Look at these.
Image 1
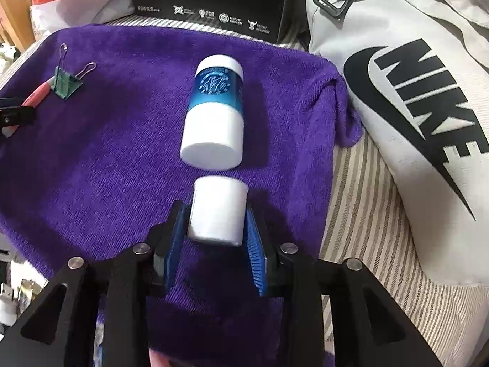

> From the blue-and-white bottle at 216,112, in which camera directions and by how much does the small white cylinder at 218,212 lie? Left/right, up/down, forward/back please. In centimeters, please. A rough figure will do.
right 0 centimetres, down 5 centimetres, back 2 centimetres
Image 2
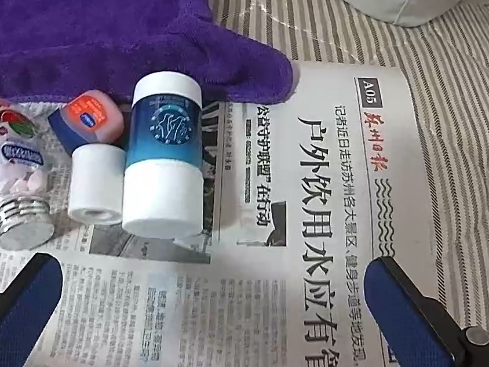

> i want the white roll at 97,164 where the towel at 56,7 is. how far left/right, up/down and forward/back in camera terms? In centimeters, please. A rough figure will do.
left 7 centimetres, up 12 centimetres, forward 9 centimetres
